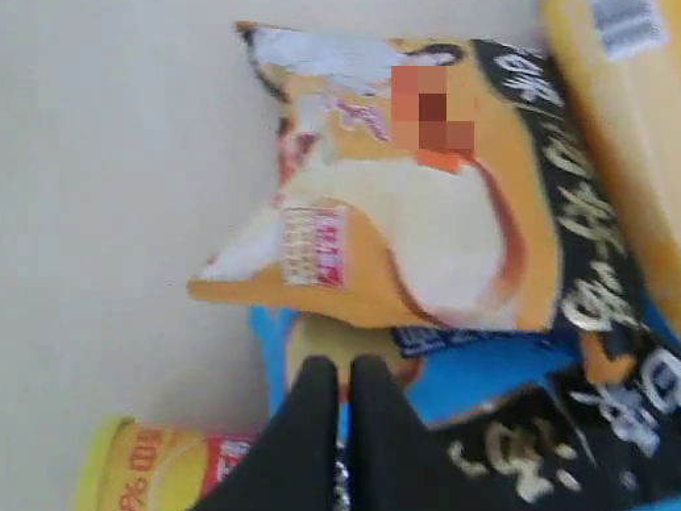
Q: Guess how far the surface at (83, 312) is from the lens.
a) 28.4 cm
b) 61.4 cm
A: a
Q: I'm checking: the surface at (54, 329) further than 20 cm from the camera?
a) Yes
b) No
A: a
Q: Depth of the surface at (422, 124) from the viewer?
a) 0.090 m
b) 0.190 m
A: b
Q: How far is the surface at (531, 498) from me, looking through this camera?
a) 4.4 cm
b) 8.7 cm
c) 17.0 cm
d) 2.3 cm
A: c
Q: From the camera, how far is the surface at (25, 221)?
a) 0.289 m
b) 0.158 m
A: a
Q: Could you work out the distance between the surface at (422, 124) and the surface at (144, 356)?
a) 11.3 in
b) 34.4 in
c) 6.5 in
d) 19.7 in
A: c
